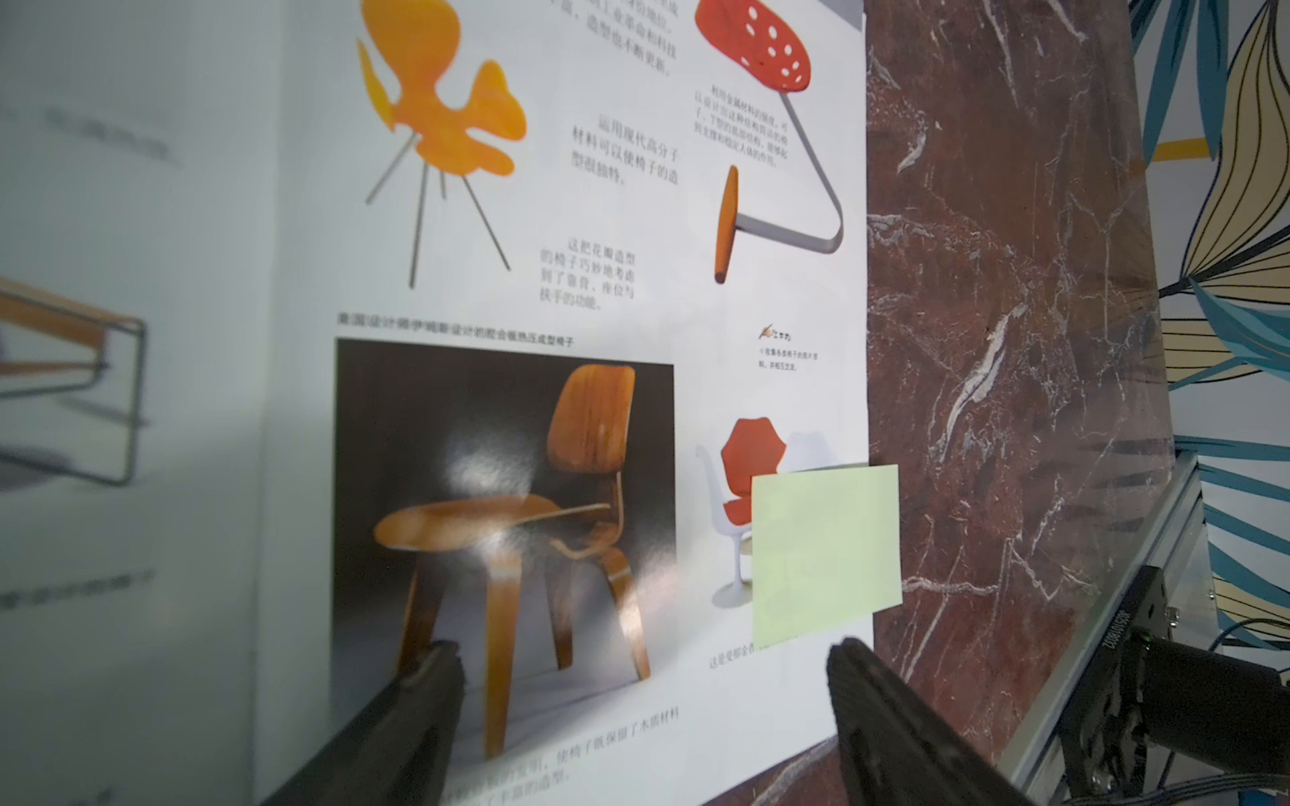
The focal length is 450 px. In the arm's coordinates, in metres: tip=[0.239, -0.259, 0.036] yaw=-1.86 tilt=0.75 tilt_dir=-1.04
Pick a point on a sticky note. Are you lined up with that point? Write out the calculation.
Sticky note: pixel (824, 551)
Where the gripper would land if lowered straight down: (595, 617)
Error right in the image ≈ 0.091 m
Error up in the image ≈ 0.003 m
Image right, in the arm's axes = (cos(yaw), sin(yaw)) = (cos(-1.86), sin(-1.86)) = (-0.285, -0.958)
Image up, in the arm's axes = (-sin(yaw), cos(yaw)) = (0.958, -0.285)
Move = error right * image right + error up * image up = 0.091 * (-0.285, -0.958) + 0.003 * (0.958, -0.285) = (-0.023, -0.088) m
Goal = tip + move = (0.239, -0.259) + (-0.023, -0.088) = (0.216, -0.347) m
Length of the move = sqrt((-0.023)^2 + (-0.088)^2) = 0.091 m
Lined up (within 0.02 m)? 0.091 >= 0.02, so no
